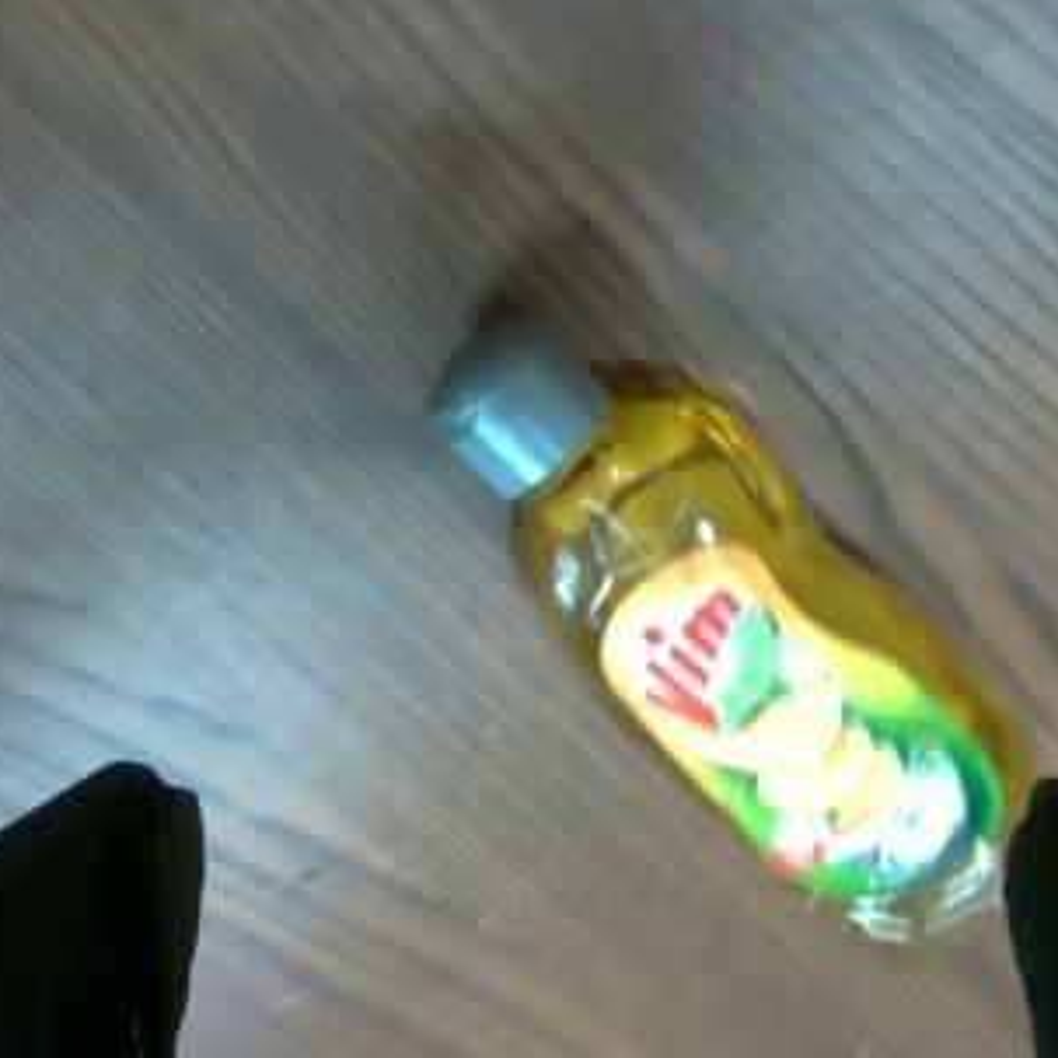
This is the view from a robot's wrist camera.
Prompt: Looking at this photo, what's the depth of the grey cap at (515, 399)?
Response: 0.216 metres

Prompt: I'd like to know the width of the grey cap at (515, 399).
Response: 0.030 metres

